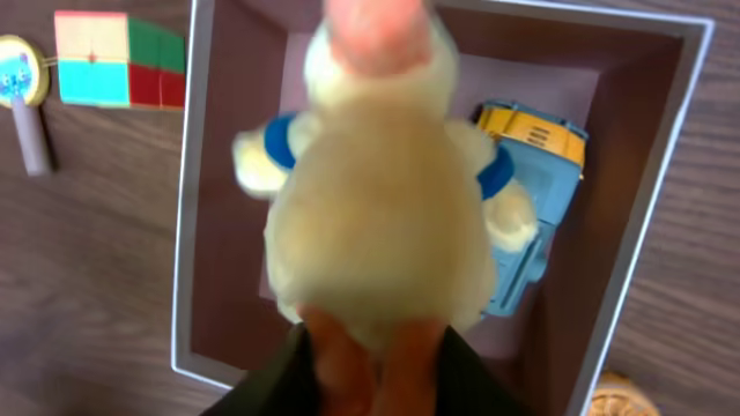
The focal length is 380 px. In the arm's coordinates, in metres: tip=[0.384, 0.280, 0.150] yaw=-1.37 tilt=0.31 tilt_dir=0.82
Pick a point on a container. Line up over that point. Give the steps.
Container: at (599, 65)
Spot straight below the gripper: (365, 344)
Offset right in the image ≈ 0.098 m
Offset up in the image ≈ 0.089 m
Image right, in the arm's axes = (cos(yaw), sin(yaw)) = (cos(-1.37), sin(-1.37)) = (0.199, -0.980)
Image up, in the arm's axes = (-sin(yaw), cos(yaw)) = (0.980, 0.199)
Move = offset right × image right + offset up × image up = 0.098 × (0.199, -0.980) + 0.089 × (0.980, 0.199) = (0.107, -0.078) m
Goal = tip + move = (0.384, 0.280) + (0.107, -0.078) = (0.491, 0.202) m
Distance to move = √(0.107² + (-0.078)²) = 0.132 m
Lined up already (within 0.02 m)? 0.132 ≥ 0.02, so no
